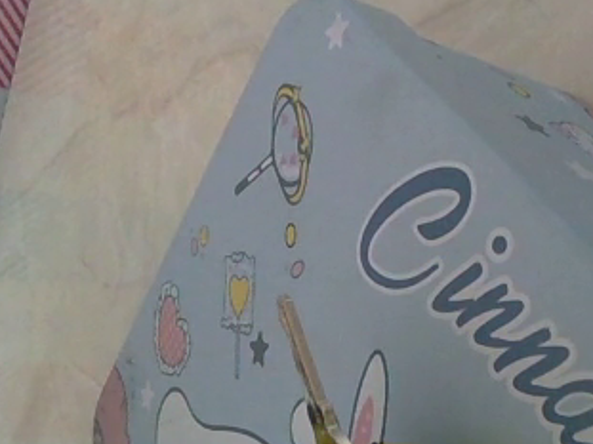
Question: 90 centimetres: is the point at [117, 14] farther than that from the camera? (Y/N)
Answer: N

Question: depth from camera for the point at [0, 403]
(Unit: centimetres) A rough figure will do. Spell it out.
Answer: Fifty-one centimetres

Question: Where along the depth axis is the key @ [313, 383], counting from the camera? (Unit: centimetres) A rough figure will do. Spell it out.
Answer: Twelve centimetres

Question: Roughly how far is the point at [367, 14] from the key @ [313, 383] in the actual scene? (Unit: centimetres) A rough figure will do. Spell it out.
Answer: Six centimetres

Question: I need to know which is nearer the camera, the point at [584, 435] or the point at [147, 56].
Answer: The point at [584, 435]

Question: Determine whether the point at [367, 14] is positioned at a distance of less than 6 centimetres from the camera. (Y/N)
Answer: N

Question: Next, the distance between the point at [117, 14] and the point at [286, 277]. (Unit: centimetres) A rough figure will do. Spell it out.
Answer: Thirty-two centimetres

